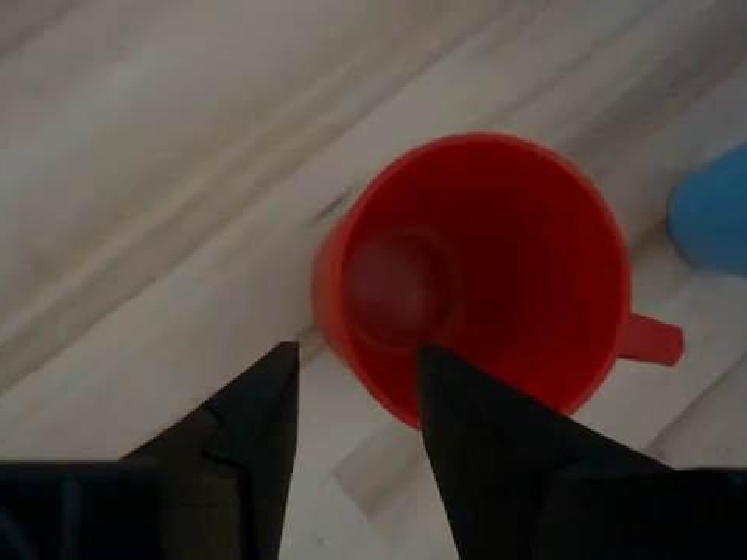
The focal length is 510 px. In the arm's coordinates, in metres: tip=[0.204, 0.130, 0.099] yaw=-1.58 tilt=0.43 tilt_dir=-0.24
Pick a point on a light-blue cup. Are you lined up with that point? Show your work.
Light-blue cup: pixel (741, 212)
Spot straight below the gripper: (320, 346)
Offset right in the picture ~ 0.163 m
Offset up in the picture ~ 0.052 m
Picture right, in the arm's axes = (cos(yaw), sin(yaw)) = (cos(-1.58), sin(-1.58)) = (-0.009, -1.000)
Picture up, in the arm's axes = (-sin(yaw), cos(yaw)) = (1.000, -0.009)
Move = offset right * picture right + offset up * picture up = 0.163 * (-0.009, -1.000) + 0.052 * (1.000, -0.009) = (0.051, -0.163) m
Target = tip + move = (0.204, 0.130) + (0.051, -0.163) = (0.255, -0.033) m
Distance to move = sqrt(0.051**2 + (-0.163)**2) = 0.171 m
Lined up (within 0.02 m)? 0.171 >= 0.02, so no
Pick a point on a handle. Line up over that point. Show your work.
Handle: pixel (651, 336)
Spot straight below the gripper: (320, 346)
Offset right in the picture ~ 0.094 m
Offset up in the picture ~ 0.006 m
Picture right, in the arm's axes = (cos(yaw), sin(yaw)) = (cos(-1.58), sin(-1.58)) = (-0.009, -1.000)
Picture up, in the arm's axes = (-sin(yaw), cos(yaw)) = (1.000, -0.009)
Move = offset right * picture right + offset up * picture up = 0.094 * (-0.009, -1.000) + 0.006 * (1.000, -0.009) = (0.005, -0.094) m
Target = tip + move = (0.204, 0.130) + (0.005, -0.094) = (0.209, 0.036) m
Distance to move = sqrt(0.005**2 + (-0.094)**2) = 0.094 m
Lined up to begin with (within 0.02 m)? 0.094 >= 0.02, so no
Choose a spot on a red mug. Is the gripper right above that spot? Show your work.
Red mug: pixel (470, 265)
Spot straight below the gripper: (320, 346)
Offset right in the picture ~ 0.063 m
Offset up in the picture ~ 0.034 m
Picture right, in the arm's axes = (cos(yaw), sin(yaw)) = (cos(-1.58), sin(-1.58)) = (-0.009, -1.000)
Picture up, in the arm's axes = (-sin(yaw), cos(yaw)) = (1.000, -0.009)
Move = offset right * picture right + offset up * picture up = 0.063 * (-0.009, -1.000) + 0.034 * (1.000, -0.009) = (0.033, -0.063) m
Target = tip + move = (0.204, 0.130) + (0.033, -0.063) = (0.237, 0.067) m
Distance to move = sqrt(0.033**2 + (-0.063)**2) = 0.071 m
Lined up (within 0.02 m)? 0.071 >= 0.02, so no
